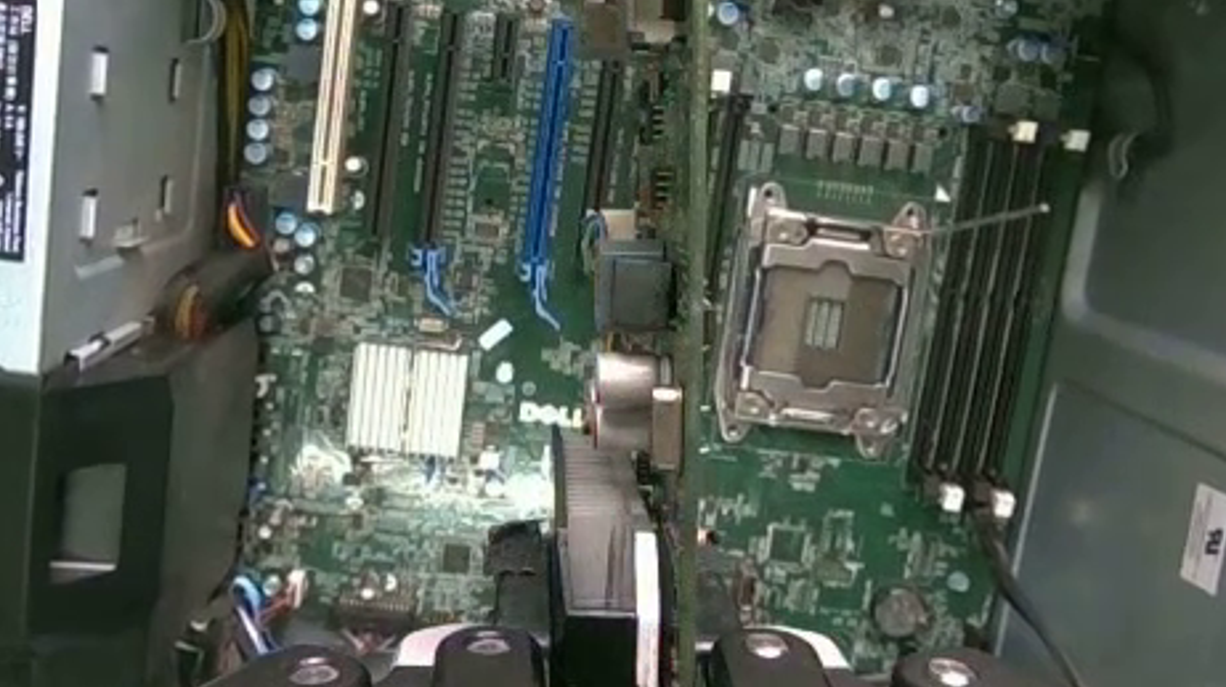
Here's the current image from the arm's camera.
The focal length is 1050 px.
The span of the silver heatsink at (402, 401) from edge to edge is 4 cm.
